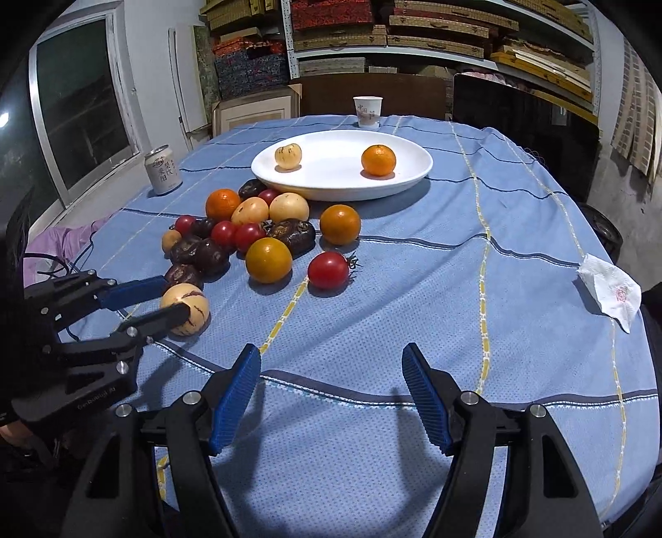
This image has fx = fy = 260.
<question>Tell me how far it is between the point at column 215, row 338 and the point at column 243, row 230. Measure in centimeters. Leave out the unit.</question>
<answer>10.6</answer>
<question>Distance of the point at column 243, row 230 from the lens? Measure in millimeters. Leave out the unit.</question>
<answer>228</answer>
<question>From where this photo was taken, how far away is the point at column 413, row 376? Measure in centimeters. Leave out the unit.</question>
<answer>9.9</answer>
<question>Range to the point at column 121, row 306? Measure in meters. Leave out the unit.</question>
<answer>0.139</answer>
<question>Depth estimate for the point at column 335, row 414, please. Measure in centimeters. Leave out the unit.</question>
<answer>12.7</answer>
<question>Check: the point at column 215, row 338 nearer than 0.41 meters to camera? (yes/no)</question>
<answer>Yes.</answer>
